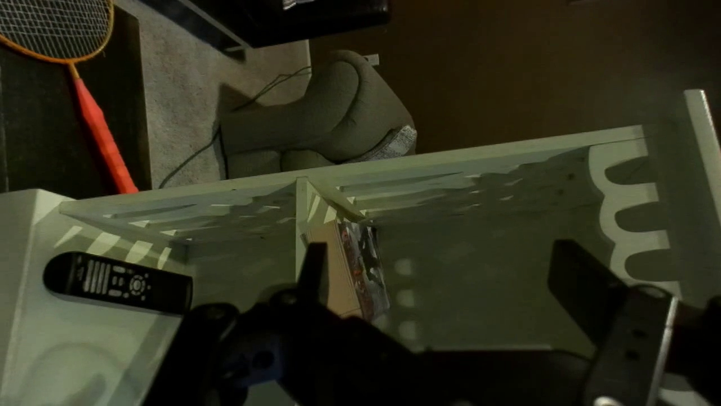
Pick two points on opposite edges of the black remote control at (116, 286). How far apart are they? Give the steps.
Actual span ≈ 5.2 cm
Opposite edges: (114, 303), (121, 261)
Span in the image = √((121 − 114)² + (303 − 261)²) = 43 px
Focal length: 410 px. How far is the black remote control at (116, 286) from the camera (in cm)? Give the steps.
Distance from the camera = focal length × actual span ÷ span in the image = 410 × 5.2 ÷ 43 = 49.6 cm
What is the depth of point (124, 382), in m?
0.55
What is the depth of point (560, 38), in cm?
236.2
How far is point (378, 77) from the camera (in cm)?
165.8
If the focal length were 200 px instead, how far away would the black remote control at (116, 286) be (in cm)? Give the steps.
Distance from the camera = focal length × actual span ÷ span in the image = 200 × 5.2 ÷ 43 = 24.2 cm
